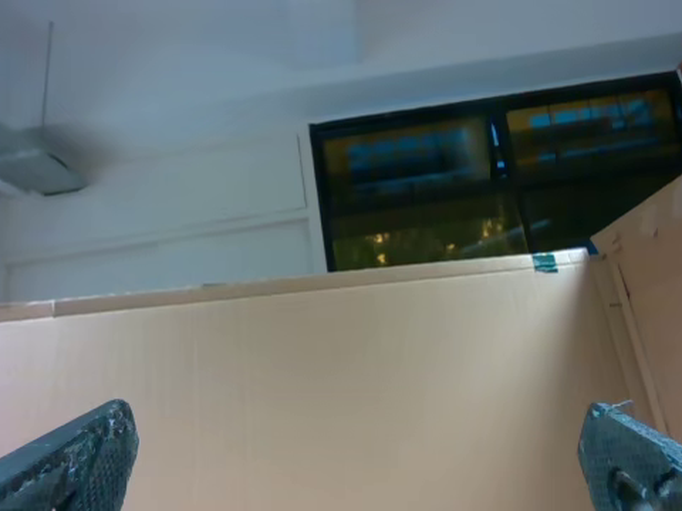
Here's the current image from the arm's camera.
Depth-wise, which is further back, the spot at pixel (605, 320) or the spot at pixel (426, 37)?
spot at pixel (426, 37)

Depth-wise, which is further back, the spot at pixel (377, 463) or the spot at pixel (625, 124)?
spot at pixel (625, 124)

Depth-wise, which is further back, the spot at pixel (530, 161) or the spot at pixel (236, 349)?
spot at pixel (530, 161)

If I'm looking through this camera, how far away is the spot at pixel (635, 312), in cm? Just the number.
86.1

What's the length of the vector from the spot at pixel (635, 312) to the spot at pixel (530, 161), in cm? Just the number.
216.4

how far apart the spot at pixel (377, 463) and the spot at pixel (236, 349)
Answer in cm. Just the number.
33.8

What's the 3D distance the spot at pixel (625, 124) to the spot at pixel (605, 320), in cm? Just the number.
249.4

